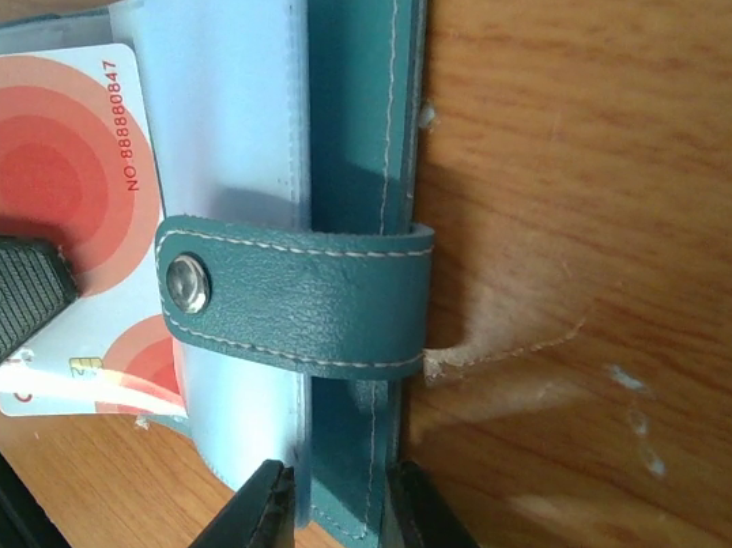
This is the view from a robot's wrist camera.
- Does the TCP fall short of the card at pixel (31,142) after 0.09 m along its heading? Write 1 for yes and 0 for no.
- 0
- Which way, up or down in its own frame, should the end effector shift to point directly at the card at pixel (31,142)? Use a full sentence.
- For pointing at the card at pixel (31,142), the required vertical shift in the gripper's frame is up.
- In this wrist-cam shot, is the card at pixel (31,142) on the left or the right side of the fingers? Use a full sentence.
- The card at pixel (31,142) lies to the gripper's left.
